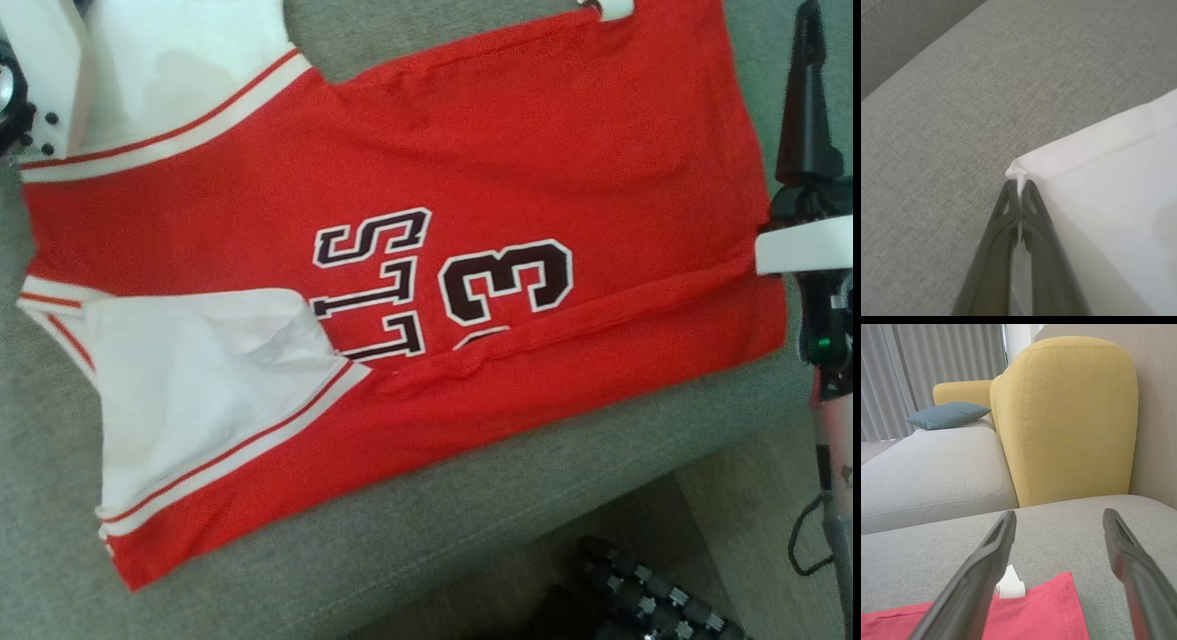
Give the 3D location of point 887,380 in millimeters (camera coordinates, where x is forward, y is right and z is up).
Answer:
(3316, -1758, 1369)

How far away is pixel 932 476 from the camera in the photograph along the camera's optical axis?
668 millimetres

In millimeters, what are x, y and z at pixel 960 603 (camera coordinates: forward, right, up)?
(65, -17, -36)

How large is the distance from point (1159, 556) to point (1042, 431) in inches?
13.00

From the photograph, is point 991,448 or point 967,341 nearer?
point 991,448

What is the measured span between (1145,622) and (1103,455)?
492 millimetres

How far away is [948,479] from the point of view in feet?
2.110

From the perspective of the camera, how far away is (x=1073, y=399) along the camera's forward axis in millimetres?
454

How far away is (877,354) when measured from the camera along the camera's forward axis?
320.5 cm

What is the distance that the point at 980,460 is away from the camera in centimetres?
80.3

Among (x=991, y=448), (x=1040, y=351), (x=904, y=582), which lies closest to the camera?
(x=904, y=582)

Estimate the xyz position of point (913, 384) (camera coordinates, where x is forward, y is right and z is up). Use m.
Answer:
(3.392, -1.461, 1.354)

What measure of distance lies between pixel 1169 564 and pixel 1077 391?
0.367m

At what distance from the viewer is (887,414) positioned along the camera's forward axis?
3461 millimetres

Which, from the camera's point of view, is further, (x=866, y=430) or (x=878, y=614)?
(x=866, y=430)

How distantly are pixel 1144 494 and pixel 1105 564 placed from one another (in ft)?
1.225

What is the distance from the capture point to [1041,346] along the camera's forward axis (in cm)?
45.2

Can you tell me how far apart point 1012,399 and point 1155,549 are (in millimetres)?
402

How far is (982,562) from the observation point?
79mm

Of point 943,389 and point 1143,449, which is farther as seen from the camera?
point 943,389

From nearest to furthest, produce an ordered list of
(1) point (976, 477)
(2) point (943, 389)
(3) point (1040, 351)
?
(3) point (1040, 351)
(1) point (976, 477)
(2) point (943, 389)

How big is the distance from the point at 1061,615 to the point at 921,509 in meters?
0.474

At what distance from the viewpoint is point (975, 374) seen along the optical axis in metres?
3.433
